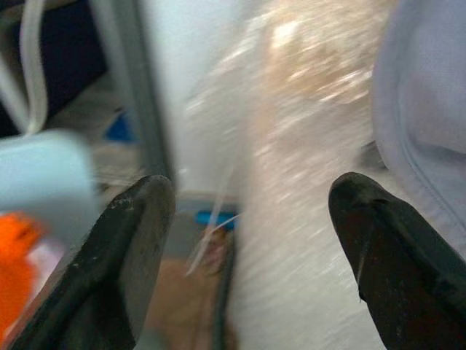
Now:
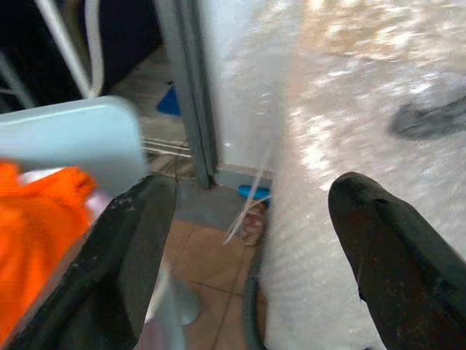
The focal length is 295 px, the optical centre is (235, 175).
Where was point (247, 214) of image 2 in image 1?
[209, 241]
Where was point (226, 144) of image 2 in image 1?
[182, 170]
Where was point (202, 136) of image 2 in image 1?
[156, 164]
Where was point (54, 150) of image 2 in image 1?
out of view
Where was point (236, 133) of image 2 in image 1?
[190, 159]
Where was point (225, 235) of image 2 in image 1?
[186, 265]
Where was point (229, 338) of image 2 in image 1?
out of view
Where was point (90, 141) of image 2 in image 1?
[33, 181]
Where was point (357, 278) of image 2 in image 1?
on the gripper
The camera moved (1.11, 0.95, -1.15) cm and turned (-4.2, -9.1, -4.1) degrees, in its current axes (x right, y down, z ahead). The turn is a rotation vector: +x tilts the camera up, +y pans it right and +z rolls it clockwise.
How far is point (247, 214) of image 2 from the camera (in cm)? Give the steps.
Same point in image 1: (209, 241)
Lens distortion: small
Corrected for the turn = (209, 241) rotated by (4.2, 9.1, 4.1) degrees = (252, 218)
Parallax in x = 252 - 247 = 5 px, too small to triangulate
Depth ≈ 91.0 cm
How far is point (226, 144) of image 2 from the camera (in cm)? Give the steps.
Same point in image 1: (182, 170)
Lens distortion: small
Corrected for the turn = (182, 170) rotated by (4.2, 9.1, 4.1) degrees = (231, 146)
Parallax in x = 231 - 226 = 5 px, too small to triangulate
Depth ≈ 91.2 cm
